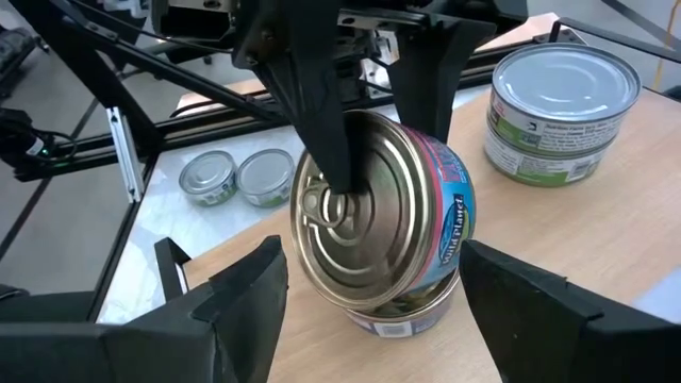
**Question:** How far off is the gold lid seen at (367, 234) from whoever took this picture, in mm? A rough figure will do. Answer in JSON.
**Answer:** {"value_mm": 147}

